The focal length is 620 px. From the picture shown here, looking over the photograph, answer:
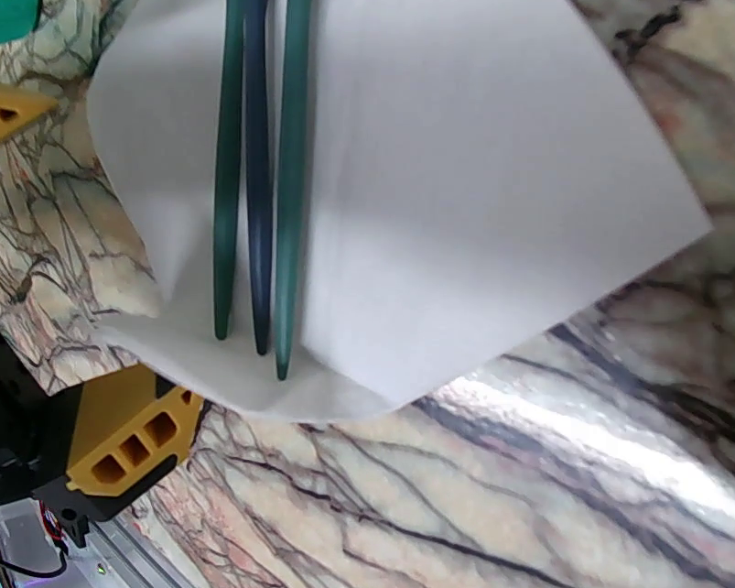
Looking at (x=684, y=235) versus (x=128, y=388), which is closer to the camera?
(x=684, y=235)

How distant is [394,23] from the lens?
0.15 metres

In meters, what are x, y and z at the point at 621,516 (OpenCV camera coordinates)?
(0.063, 0.053, 0.132)

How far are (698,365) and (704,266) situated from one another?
0.068ft

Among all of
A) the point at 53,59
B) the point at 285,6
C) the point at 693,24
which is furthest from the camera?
the point at 53,59

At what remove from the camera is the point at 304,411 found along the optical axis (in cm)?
18.9

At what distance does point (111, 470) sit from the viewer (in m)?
0.19

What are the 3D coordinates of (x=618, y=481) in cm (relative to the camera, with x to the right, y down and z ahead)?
(6.1, 4.4, 13.2)

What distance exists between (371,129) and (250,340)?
0.298ft

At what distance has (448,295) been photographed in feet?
0.51

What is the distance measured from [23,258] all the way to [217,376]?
293 millimetres

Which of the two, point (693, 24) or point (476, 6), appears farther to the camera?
point (476, 6)

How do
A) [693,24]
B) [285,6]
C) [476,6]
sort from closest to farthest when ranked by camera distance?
[693,24] < [476,6] < [285,6]

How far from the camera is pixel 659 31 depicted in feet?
0.35

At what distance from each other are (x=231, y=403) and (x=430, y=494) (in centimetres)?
6.7

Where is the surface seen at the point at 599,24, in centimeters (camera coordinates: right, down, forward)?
(5.2, -5.7, 11.6)

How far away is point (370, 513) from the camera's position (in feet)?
0.63

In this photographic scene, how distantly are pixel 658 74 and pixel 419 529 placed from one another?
0.14m

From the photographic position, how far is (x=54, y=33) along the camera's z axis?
308 millimetres

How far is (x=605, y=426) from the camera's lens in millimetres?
133

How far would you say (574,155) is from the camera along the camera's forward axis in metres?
0.13

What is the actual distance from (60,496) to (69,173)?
0.20 metres
